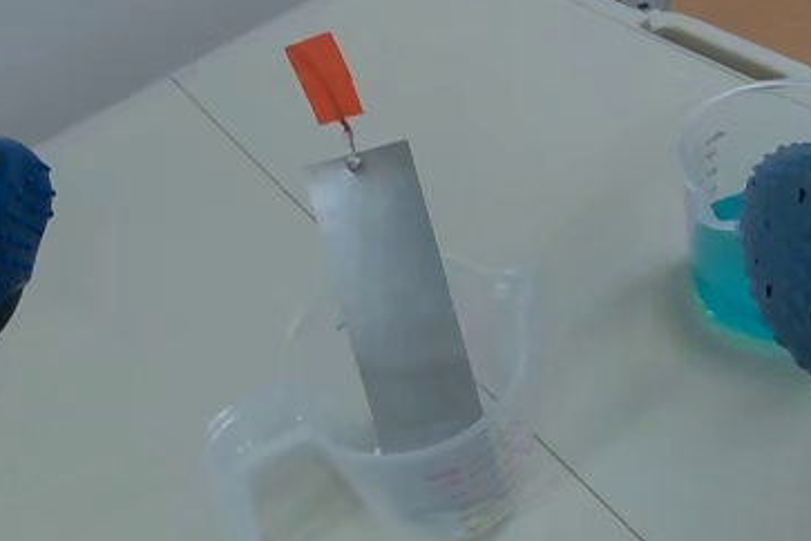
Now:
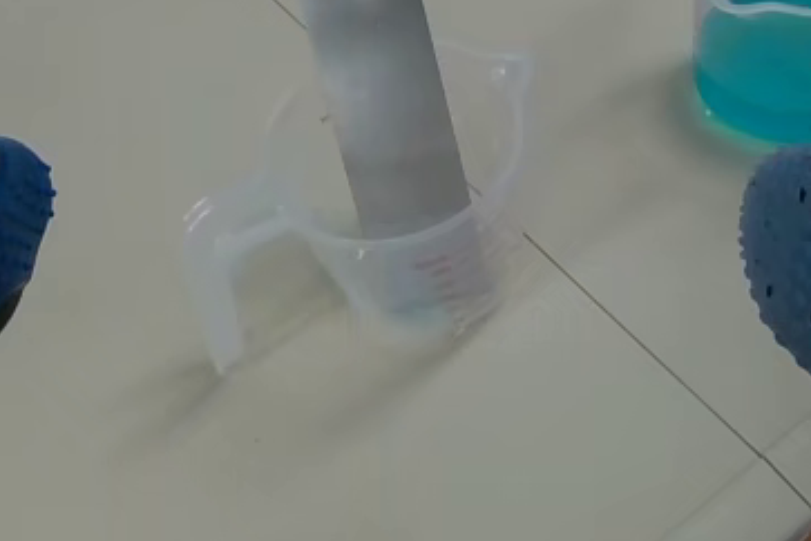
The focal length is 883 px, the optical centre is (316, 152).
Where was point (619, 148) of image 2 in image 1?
[624, 348]
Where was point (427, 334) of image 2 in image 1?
[443, 540]
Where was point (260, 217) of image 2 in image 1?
[279, 427]
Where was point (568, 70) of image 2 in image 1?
[572, 270]
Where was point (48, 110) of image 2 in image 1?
[77, 307]
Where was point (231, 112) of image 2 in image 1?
[252, 310]
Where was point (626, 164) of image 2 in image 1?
[632, 364]
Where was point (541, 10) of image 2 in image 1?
[545, 210]
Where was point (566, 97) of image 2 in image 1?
[571, 296]
